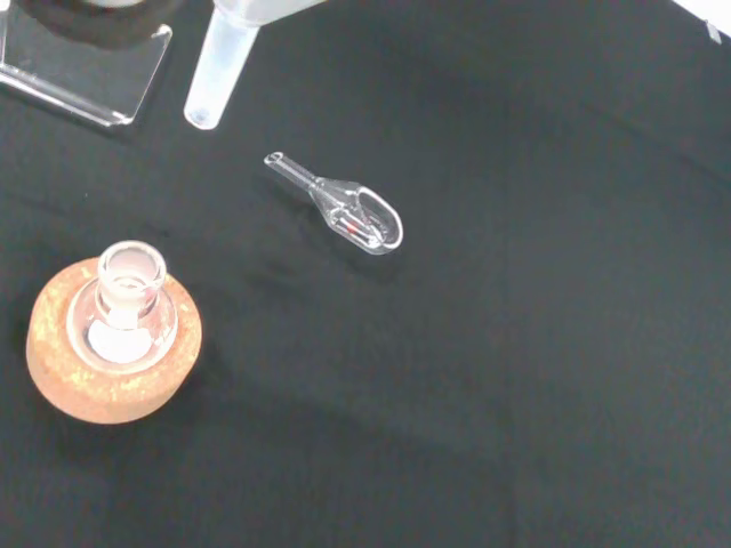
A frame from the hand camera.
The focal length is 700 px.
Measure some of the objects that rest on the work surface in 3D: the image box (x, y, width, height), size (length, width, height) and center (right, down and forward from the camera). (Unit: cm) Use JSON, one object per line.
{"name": "clear glass scoop", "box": [264, 152, 139, 103], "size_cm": [10.6, 2.9, 2.2], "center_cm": [-2.1, -4.9, 47.6]}

